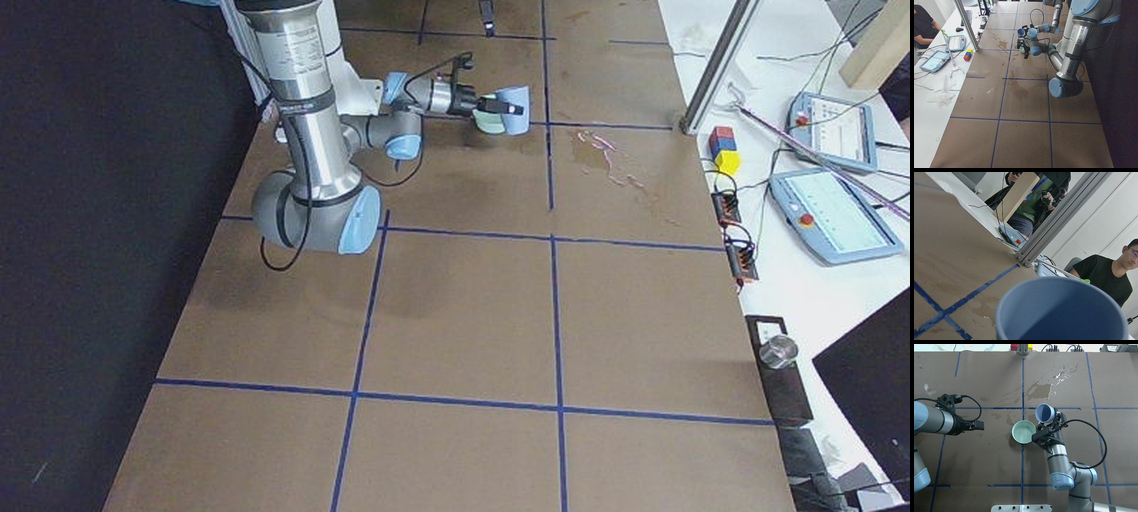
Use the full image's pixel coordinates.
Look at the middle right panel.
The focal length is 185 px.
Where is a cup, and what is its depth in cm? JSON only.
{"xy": [1059, 315], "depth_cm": 15.9}
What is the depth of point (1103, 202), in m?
2.35
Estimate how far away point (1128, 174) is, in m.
2.25
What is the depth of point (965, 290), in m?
0.34
